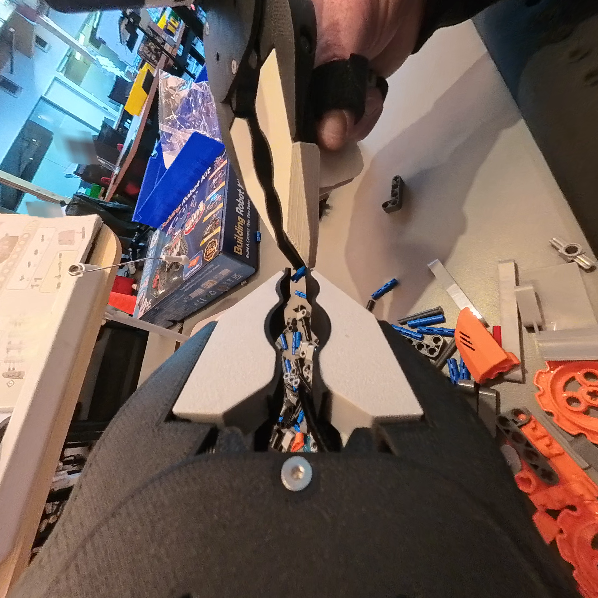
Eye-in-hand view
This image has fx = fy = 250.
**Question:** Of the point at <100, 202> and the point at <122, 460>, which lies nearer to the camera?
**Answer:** the point at <122, 460>

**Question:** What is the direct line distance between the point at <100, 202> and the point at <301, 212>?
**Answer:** 348.1 cm

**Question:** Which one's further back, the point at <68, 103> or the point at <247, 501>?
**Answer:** the point at <68, 103>

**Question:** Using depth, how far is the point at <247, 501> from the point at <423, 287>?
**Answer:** 18.3 cm

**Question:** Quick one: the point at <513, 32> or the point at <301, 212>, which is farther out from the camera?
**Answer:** the point at <513, 32>

